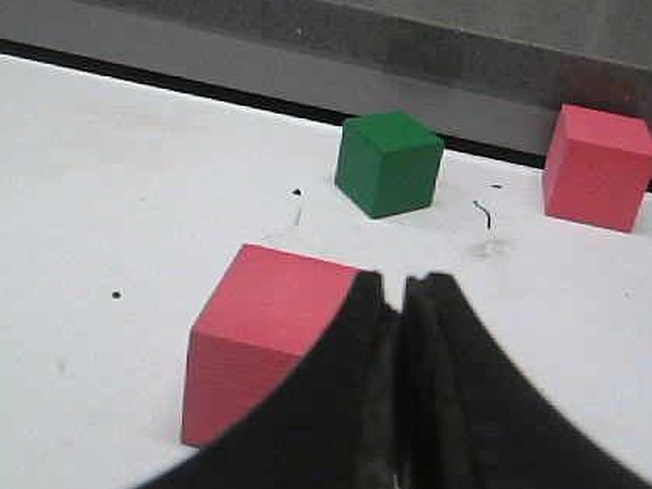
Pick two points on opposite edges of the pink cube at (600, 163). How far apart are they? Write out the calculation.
True size ≈ 8.0 cm
Edge pixels: (588, 223), (611, 114)
Apparent size = √((611 − 588)² + (223 − 114)²) = 111 px
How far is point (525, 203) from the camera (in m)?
0.53
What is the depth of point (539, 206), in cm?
53.2
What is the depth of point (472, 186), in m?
0.54
